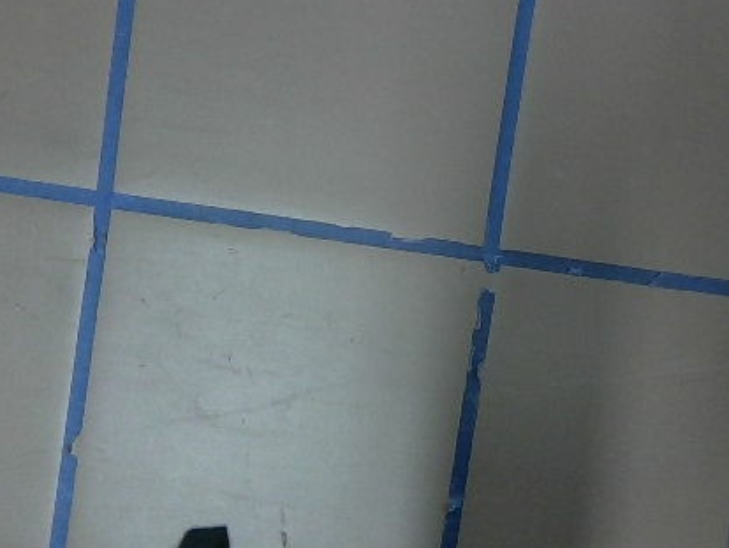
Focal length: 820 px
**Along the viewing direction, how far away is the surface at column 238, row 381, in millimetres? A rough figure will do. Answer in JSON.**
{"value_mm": 515}

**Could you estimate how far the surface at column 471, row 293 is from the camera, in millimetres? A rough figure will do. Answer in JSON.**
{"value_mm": 504}

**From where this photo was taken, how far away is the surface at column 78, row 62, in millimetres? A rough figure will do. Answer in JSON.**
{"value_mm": 503}

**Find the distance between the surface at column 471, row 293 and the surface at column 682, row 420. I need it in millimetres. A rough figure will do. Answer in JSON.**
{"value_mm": 155}

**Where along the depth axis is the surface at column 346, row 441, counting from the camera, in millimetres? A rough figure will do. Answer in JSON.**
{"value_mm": 515}

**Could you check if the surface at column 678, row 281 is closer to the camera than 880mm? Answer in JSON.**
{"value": true}

